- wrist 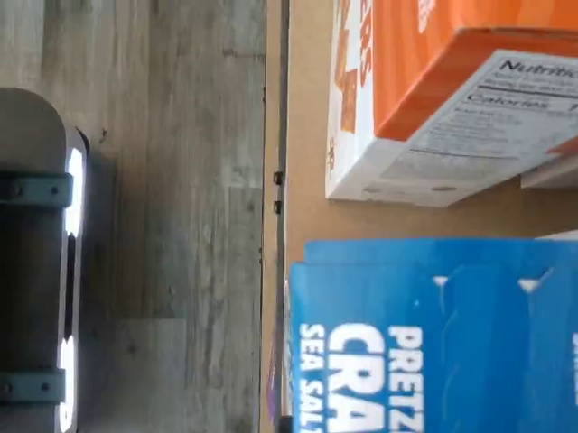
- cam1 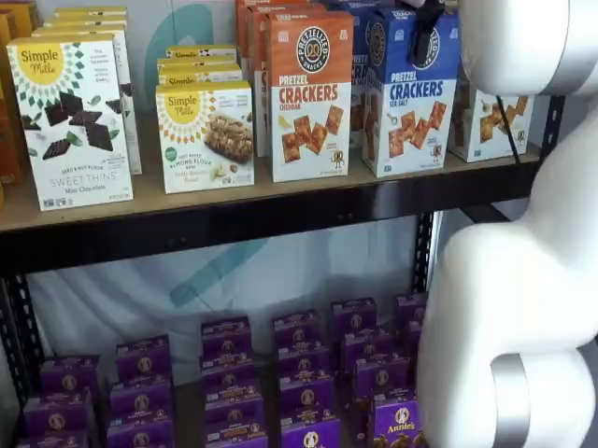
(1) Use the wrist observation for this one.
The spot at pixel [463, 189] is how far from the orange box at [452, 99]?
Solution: It comes to 12.4 centimetres.
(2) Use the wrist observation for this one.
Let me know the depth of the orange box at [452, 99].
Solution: It's about 15.1 centimetres away.
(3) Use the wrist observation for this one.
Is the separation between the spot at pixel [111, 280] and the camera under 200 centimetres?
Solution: yes
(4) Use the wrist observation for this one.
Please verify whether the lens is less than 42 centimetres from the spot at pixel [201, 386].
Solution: no
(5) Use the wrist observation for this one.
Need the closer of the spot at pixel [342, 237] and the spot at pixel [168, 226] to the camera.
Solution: The spot at pixel [342, 237] is closest.
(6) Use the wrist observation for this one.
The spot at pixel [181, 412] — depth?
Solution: Its depth is about 99.2 centimetres.
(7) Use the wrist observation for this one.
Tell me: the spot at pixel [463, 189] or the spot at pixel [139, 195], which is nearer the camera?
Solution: The closer one is the spot at pixel [463, 189].
